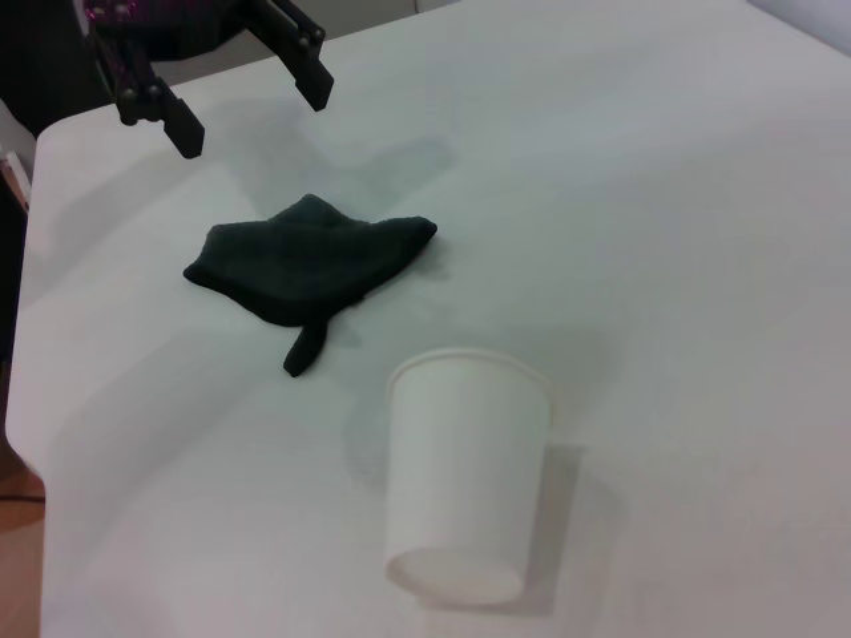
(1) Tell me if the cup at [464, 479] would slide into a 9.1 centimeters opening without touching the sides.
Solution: Yes.
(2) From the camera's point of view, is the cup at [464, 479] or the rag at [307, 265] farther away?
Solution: rag
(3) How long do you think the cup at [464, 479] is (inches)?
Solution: 4.0
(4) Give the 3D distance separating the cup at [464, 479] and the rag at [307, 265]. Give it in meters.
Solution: 0.229
